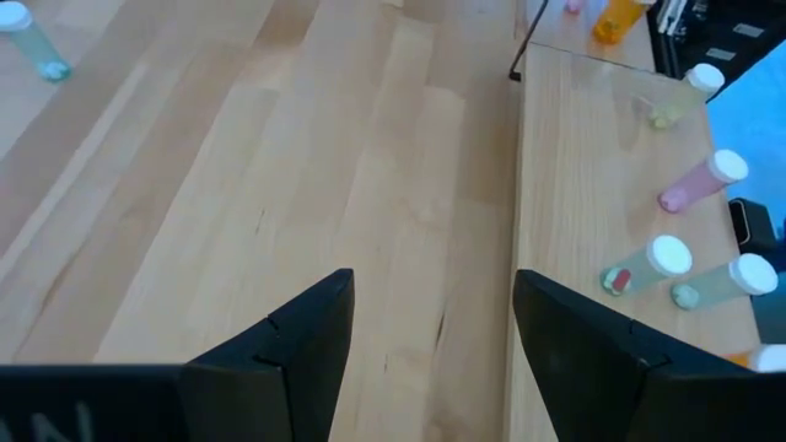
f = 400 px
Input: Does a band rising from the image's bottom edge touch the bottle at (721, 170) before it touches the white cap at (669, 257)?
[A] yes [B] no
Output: B
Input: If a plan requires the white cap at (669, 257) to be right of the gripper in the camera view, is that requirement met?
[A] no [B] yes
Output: B
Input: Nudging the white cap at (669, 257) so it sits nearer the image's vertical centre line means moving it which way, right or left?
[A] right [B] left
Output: B
